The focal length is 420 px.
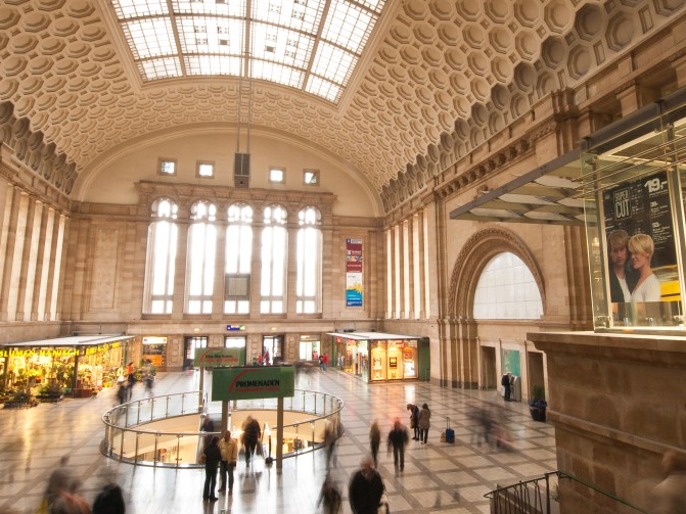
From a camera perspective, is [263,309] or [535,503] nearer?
[535,503]

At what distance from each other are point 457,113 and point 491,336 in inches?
442

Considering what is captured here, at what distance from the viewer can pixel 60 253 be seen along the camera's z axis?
26765 millimetres

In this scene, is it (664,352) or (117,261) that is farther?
(117,261)

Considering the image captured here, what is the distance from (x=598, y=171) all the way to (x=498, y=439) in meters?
8.49

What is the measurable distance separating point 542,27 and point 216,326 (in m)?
25.6

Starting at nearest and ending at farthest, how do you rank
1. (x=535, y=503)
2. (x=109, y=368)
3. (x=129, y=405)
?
(x=535, y=503) < (x=129, y=405) < (x=109, y=368)

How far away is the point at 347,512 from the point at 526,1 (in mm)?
17332

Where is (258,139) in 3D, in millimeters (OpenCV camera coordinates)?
(-6820, -9262, 32993)

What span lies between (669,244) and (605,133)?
1935mm

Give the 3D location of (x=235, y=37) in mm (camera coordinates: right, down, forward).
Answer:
(-6433, -12967, 24641)

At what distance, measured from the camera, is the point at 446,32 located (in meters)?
19.2

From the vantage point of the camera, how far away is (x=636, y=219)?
21.5 feet

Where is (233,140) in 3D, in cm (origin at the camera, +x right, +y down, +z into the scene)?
(-865, -909, 3249)

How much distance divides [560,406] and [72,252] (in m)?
31.0

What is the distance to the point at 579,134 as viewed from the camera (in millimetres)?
15657

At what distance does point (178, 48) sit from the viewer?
24.6 metres

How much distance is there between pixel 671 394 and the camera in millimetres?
4407

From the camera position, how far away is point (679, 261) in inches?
235

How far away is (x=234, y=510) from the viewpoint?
24.6 feet

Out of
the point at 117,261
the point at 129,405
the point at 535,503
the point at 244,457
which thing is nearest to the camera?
the point at 535,503

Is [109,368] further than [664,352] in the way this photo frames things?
Yes

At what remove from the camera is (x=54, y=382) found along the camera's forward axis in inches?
725
